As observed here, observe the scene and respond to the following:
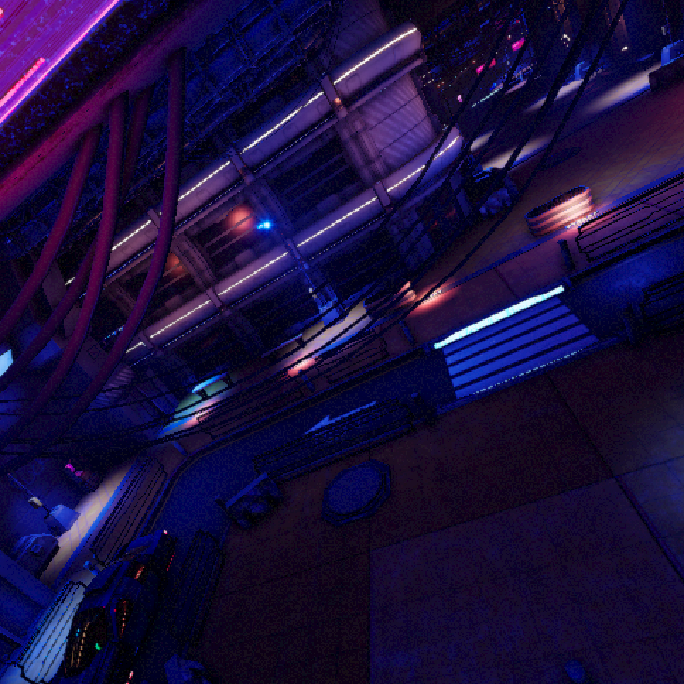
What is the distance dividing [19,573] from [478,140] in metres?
45.7

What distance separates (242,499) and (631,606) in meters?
9.31

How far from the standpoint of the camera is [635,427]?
9.14m

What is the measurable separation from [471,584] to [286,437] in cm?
962

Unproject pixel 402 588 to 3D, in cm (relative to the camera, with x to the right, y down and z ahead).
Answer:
(115, 483, 853)

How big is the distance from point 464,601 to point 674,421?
515cm

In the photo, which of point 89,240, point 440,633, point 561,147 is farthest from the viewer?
point 561,147

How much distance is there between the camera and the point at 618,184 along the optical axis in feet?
63.2

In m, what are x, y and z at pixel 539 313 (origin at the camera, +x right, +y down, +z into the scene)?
(6.06, -0.81, 14.75)

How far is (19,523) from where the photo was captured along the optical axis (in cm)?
1861

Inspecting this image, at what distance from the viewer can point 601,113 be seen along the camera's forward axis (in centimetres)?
2875

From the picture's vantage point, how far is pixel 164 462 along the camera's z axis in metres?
20.0

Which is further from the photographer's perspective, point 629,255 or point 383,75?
point 383,75

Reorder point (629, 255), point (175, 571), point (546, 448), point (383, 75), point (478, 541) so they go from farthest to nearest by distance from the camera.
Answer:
point (383, 75) > point (629, 255) > point (175, 571) > point (546, 448) > point (478, 541)

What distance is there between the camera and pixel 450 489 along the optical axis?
10.1 meters

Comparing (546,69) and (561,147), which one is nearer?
(561,147)

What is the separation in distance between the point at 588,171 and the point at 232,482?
20.7m

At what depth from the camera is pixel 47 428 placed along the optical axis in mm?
22072

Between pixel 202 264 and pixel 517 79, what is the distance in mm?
60184

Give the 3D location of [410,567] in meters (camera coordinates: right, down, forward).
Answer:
(1.36, 4.56, 8.85)

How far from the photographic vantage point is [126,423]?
2255 centimetres

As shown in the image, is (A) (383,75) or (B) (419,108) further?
(B) (419,108)

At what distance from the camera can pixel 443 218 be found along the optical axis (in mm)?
23730
